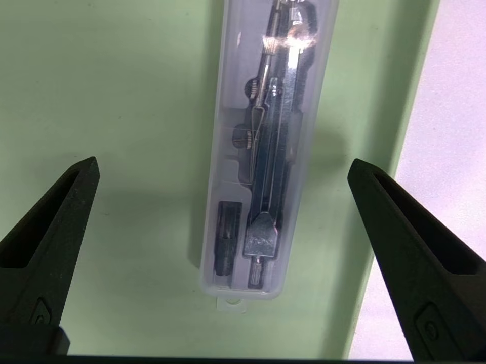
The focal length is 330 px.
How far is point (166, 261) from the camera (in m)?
0.15
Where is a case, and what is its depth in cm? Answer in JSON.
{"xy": [257, 176], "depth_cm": 12.5}
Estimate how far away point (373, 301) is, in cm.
16.1
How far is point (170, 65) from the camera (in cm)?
12.3
